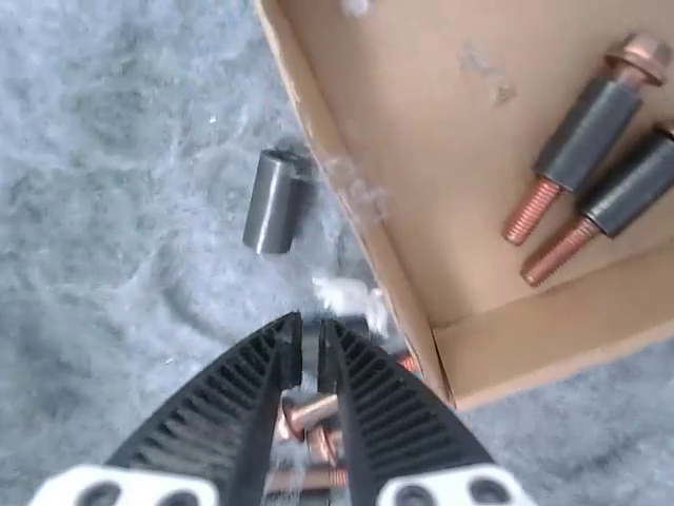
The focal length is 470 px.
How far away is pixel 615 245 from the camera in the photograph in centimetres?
18.0

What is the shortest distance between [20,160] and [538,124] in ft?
0.601

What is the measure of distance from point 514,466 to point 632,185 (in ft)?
0.423

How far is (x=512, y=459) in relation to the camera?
209 mm

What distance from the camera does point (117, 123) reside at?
165 millimetres

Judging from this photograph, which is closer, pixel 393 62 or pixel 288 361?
pixel 288 361

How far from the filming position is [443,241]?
18.0 cm

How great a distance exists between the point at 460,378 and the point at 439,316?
0.030 meters

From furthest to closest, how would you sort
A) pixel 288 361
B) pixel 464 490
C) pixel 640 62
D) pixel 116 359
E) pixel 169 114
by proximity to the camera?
pixel 116 359 → pixel 169 114 → pixel 640 62 → pixel 288 361 → pixel 464 490

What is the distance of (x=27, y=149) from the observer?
0.547 feet

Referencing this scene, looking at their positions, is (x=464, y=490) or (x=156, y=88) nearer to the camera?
(x=464, y=490)

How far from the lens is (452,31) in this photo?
15.9 centimetres

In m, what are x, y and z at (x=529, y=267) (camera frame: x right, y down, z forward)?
(0.069, 0.005, 0.180)

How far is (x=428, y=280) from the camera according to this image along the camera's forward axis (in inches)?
7.26

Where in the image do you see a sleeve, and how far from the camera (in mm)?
(276, 201), 165 mm

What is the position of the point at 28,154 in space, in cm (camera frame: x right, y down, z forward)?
(-11.2, -3.5, 16.7)

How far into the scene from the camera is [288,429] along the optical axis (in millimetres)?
200
